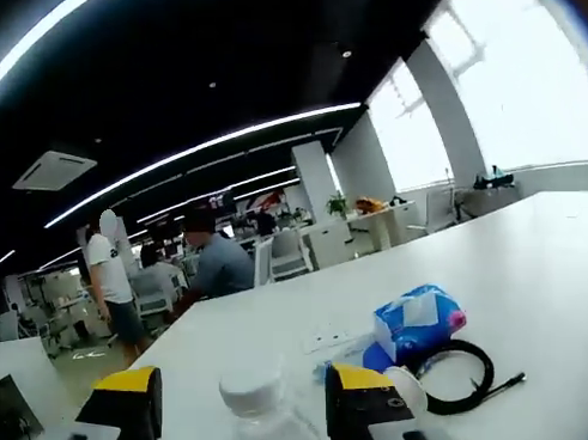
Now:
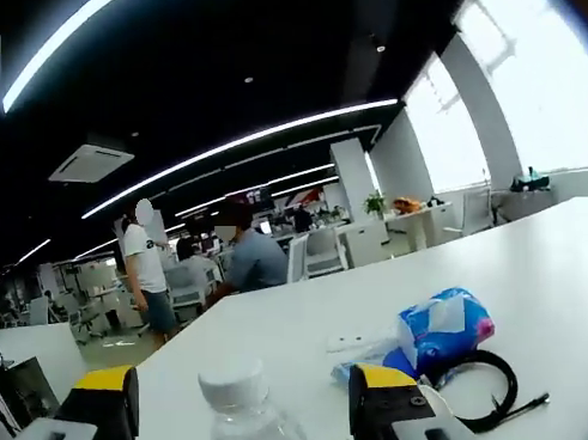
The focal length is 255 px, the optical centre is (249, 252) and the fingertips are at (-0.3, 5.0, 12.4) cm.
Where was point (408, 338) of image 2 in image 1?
[385, 334]
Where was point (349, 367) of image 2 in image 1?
[326, 367]
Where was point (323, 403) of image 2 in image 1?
[305, 402]
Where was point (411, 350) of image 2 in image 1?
[389, 344]
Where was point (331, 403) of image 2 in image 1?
[316, 400]
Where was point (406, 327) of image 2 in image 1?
[382, 323]
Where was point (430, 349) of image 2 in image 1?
[407, 342]
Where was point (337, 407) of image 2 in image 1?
[323, 403]
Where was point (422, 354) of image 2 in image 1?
[400, 347]
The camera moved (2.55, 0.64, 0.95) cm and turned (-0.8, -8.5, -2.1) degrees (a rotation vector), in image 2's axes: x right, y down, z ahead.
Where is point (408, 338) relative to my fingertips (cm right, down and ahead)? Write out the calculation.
In image 1: (385, 334)
Lens distortion: too large to triangulate
Depth by eye ≈ 27.3 cm
Right of the camera ≈ 21.0 cm
Down from the camera ≈ 11.4 cm
Offset = (right, down, depth) − fingertips = (21.0, 11.4, 27.3) − (-0.3, 5.0, 12.4) = (21.3, 6.4, 14.9) cm
Between the fingers? no
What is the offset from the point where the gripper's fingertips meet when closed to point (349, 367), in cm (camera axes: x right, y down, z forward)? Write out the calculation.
In image 1: (326, 367)
Lens distortion: too large to triangulate
Depth by eye ≈ 31.3 cm
Right of the camera ≈ 14.0 cm
Down from the camera ≈ 16.3 cm
Offset = (right, down, depth) − fingertips = (14.0, 16.3, 31.3) − (-0.3, 5.0, 12.4) = (14.3, 11.3, 18.9) cm
Between the fingers? no
